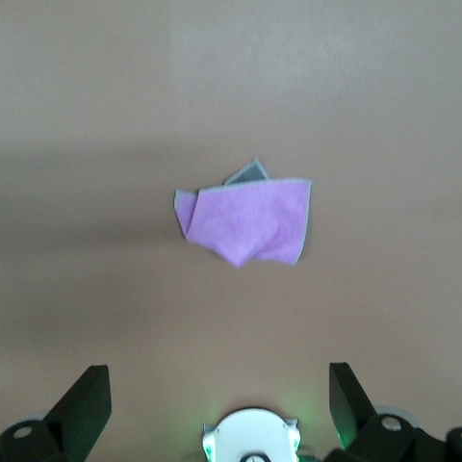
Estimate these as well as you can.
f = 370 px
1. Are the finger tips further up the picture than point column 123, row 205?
no
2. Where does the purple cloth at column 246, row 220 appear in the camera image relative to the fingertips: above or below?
above
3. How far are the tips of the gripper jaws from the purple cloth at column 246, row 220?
39.1 cm
